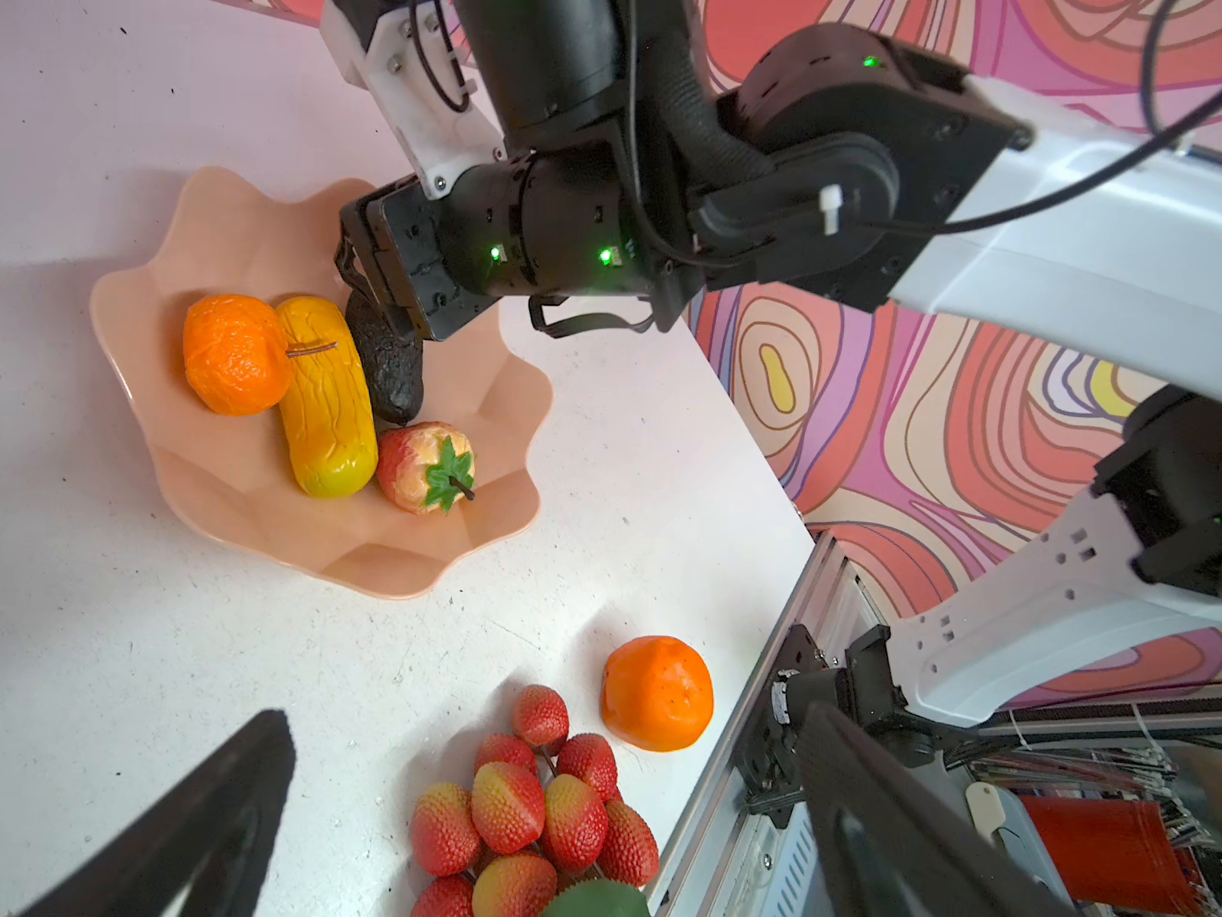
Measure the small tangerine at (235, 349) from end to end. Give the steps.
Physical size ≈ 5.8 cm
Edges: (229, 294), (244, 416)
Size in pixels = √((244 - 229)² + (416 - 294)²) = 123 px
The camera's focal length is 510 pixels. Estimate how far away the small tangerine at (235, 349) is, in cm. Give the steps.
Distance = focal length · physical size / size in pixels = 510 · 5.8 / 123 = 24.0 cm
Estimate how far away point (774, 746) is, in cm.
44.2
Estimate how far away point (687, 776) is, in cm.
39.5
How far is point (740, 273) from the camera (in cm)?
18.7
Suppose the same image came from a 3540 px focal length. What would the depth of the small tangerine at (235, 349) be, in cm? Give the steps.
Distance = focal length · physical size / size in pixels = 3540 · 5.8 / 123 = 166.9 cm
